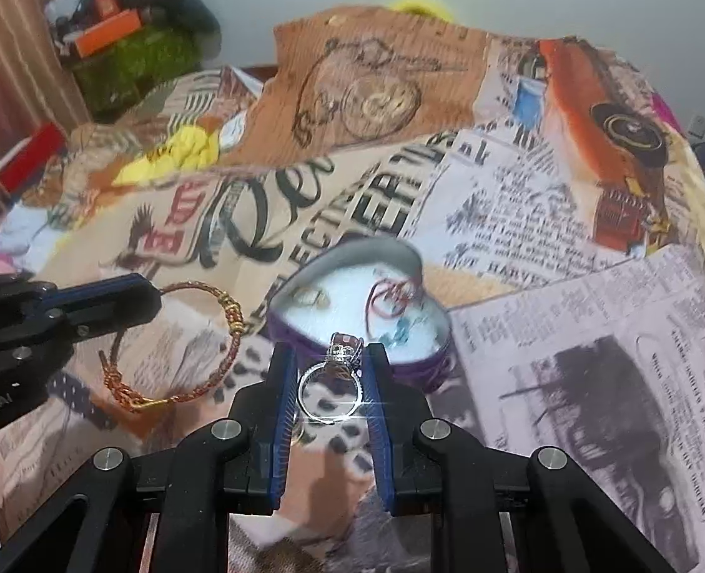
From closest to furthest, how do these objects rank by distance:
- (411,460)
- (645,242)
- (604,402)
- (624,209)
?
1. (411,460)
2. (604,402)
3. (645,242)
4. (624,209)

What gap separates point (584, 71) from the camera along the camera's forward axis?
53.9cm

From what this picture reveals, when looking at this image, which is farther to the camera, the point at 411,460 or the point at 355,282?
the point at 355,282

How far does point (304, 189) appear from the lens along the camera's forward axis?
37.1 cm

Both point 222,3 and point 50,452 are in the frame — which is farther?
point 222,3

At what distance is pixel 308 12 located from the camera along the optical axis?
125.3 cm

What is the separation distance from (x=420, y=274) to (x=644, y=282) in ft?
0.62

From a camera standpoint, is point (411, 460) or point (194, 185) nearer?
point (411, 460)

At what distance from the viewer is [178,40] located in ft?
4.41

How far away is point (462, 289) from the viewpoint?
257mm

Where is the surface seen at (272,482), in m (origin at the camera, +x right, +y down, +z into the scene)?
(-0.015, 0.039, 0.068)

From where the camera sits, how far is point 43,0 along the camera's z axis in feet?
3.30

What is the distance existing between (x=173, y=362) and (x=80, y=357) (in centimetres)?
8.9

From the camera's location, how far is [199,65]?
155.7cm

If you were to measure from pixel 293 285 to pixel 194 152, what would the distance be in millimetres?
496

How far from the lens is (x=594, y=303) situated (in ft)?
0.77

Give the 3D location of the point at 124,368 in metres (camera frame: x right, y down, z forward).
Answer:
(-0.155, 0.059, 0.228)

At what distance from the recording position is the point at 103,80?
1.23 m

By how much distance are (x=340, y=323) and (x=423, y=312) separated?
0.05m

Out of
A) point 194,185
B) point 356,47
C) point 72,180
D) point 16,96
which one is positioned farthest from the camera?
point 16,96

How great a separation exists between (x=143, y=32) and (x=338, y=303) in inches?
63.75

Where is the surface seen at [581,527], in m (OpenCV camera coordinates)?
(0.043, 0.045, 0.052)

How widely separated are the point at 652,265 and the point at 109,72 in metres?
1.78
